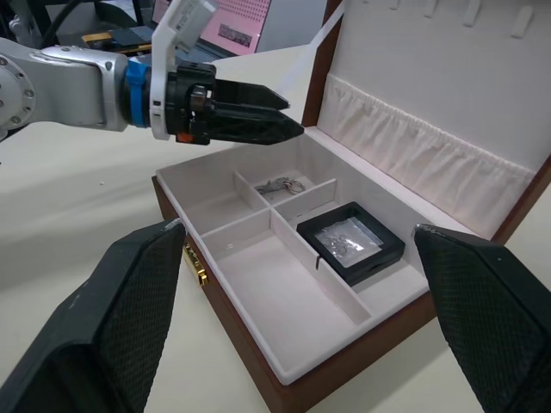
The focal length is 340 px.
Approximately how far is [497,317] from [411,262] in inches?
8.86

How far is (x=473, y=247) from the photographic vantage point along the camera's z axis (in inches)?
3.02

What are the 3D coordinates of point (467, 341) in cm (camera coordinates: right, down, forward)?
(4.5, 3.2, 7.8)

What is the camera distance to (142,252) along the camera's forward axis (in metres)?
0.072

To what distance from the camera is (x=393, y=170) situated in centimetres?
30.2

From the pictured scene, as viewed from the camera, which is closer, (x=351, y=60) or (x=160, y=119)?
(x=160, y=119)

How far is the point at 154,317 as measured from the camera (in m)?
0.076

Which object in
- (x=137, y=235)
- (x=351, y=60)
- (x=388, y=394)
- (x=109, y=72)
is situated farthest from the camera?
(x=351, y=60)

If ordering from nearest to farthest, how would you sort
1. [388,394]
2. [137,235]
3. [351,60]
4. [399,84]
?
[137,235], [388,394], [399,84], [351,60]

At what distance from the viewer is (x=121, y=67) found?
254 millimetres

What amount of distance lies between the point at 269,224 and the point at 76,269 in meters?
0.174

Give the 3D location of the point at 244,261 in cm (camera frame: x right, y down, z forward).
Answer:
(-2.6, 4.8, 29.1)

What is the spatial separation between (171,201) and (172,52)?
0.115 meters

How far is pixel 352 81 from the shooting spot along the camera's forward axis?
32.7 cm

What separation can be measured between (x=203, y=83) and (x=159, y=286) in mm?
212

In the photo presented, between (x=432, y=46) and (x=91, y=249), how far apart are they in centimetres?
33.9

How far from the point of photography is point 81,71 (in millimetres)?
243

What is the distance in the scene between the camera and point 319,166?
0.351 m

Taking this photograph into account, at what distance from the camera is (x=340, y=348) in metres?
0.185

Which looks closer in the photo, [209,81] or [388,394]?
[388,394]

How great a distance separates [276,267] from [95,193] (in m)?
0.232

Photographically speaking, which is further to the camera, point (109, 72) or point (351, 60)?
point (351, 60)

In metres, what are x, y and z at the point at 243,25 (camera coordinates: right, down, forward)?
(-0.099, -0.582, 1.079)
